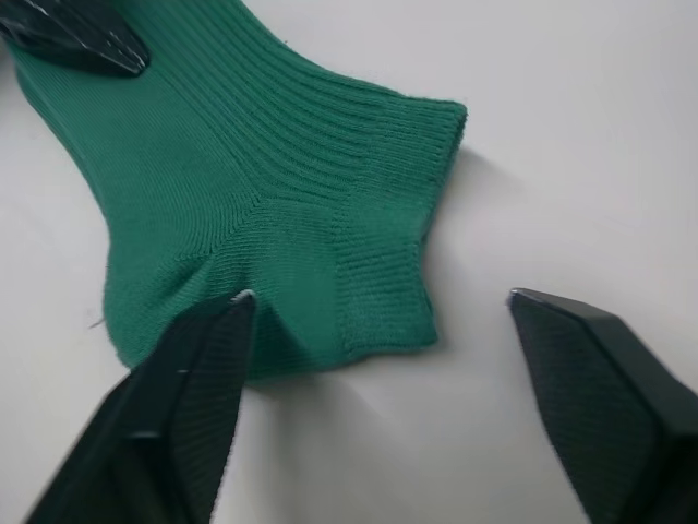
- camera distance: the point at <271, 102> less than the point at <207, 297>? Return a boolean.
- False
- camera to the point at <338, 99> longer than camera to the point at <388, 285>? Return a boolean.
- True
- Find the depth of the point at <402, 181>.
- 0.110 metres.
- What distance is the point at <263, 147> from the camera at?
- 0.129 metres.
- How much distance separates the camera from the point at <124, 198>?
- 0.131 metres.
